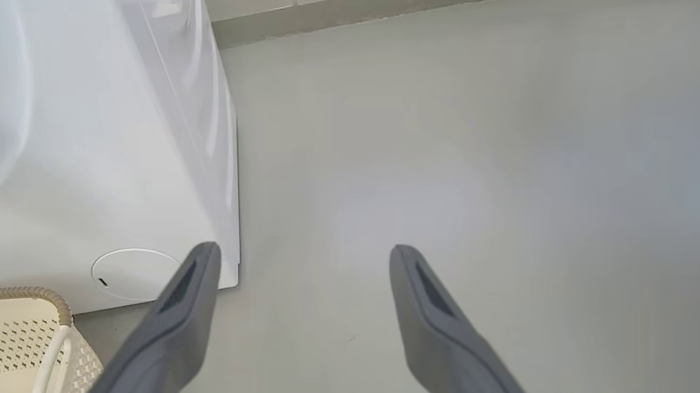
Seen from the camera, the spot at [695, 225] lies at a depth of 585 millimetres.
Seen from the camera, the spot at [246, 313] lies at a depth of 536 millimetres.
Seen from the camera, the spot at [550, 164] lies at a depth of 679 millimetres.
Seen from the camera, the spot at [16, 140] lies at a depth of 331 millimetres.
